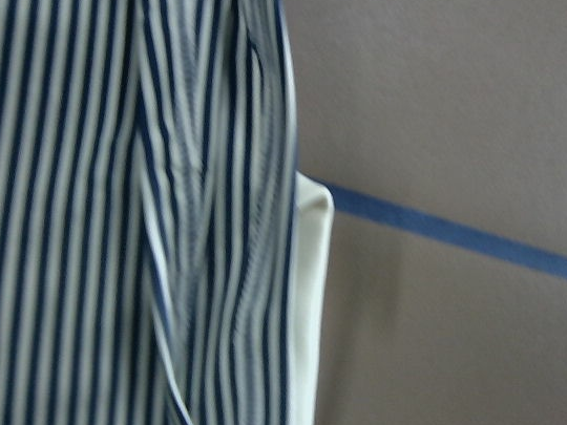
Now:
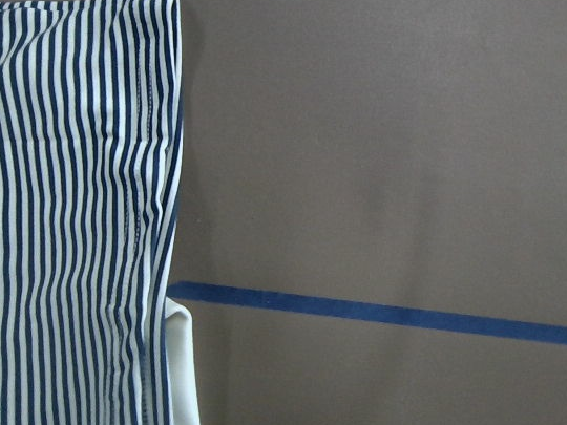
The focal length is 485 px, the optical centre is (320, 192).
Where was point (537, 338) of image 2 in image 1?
out of view
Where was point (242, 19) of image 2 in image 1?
out of view
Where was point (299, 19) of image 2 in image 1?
out of view
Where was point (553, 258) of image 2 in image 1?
out of view
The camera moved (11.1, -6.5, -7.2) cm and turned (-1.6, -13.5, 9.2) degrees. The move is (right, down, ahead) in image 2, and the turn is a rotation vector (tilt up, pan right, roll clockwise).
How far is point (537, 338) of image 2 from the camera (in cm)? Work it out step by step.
Match in image 1: out of view, so can't triangulate
Estimated depth ≈ 26.4 cm
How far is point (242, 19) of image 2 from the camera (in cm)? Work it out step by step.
Match in image 1: out of view, so can't triangulate
Estimated depth ≈ 27.2 cm
